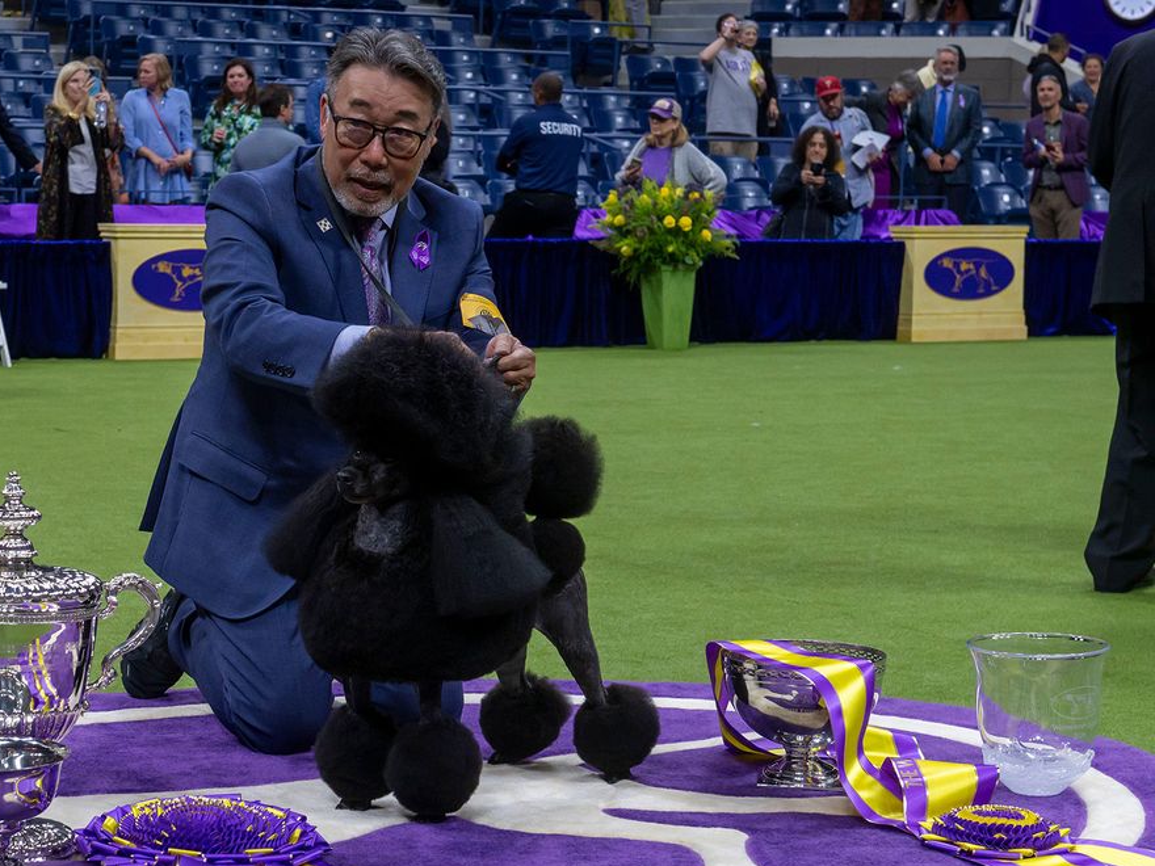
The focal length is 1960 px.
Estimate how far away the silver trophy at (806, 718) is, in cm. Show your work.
Edge pixels: (719, 659), (886, 659)
Physical span: about 26.3 cm
Apparent span = 886 - 719 = 167 px
Depth = focal length * physical span / apparent span = 1960 * 26.3 / 167 = 308.7 cm
